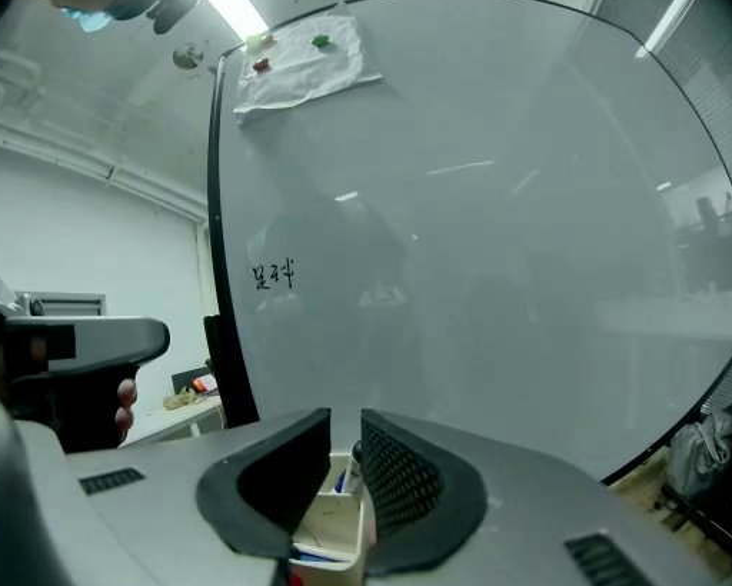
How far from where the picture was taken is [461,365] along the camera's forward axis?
17.8cm

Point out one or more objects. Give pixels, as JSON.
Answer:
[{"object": "dark-capped marker", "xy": [349, 470]}, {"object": "tray", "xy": [323, 526]}]

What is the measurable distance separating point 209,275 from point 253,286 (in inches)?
111.88

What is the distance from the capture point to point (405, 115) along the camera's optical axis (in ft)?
0.66

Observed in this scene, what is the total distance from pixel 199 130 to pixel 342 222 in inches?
123.49

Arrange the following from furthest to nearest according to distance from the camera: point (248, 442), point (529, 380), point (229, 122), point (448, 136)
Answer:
point (229, 122) → point (448, 136) → point (529, 380) → point (248, 442)

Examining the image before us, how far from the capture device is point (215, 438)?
2.10 inches

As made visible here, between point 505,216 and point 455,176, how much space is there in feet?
0.20

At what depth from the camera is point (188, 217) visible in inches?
88.97

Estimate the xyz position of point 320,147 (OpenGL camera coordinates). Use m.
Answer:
(-0.046, 0.160, -0.211)

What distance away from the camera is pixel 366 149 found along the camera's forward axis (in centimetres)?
20.4

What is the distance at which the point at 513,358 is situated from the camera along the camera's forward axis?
6.79 inches

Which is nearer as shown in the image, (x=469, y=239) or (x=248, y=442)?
(x=248, y=442)

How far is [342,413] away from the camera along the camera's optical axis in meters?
0.19

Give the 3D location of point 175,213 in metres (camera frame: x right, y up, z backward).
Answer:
(-2.377, 1.061, -2.074)

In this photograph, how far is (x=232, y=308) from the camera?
0.21m

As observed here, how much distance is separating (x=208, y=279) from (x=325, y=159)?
2846mm

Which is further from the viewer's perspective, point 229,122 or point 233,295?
point 229,122
